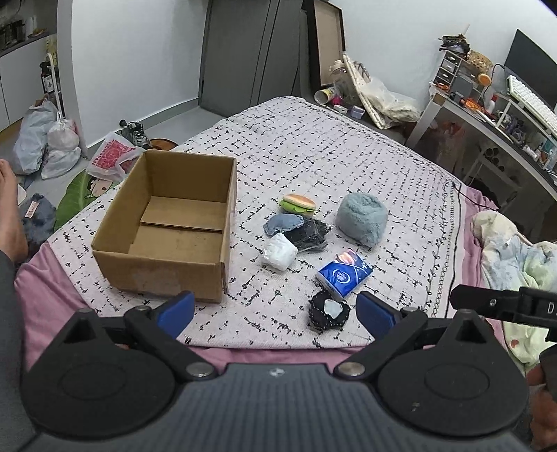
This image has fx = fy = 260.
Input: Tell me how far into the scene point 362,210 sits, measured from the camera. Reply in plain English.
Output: Its depth is about 378 millimetres.
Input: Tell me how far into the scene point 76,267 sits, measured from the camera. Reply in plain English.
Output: Its depth is about 293 millimetres.
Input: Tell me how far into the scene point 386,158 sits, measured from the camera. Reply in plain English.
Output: Its depth is about 648 millimetres.
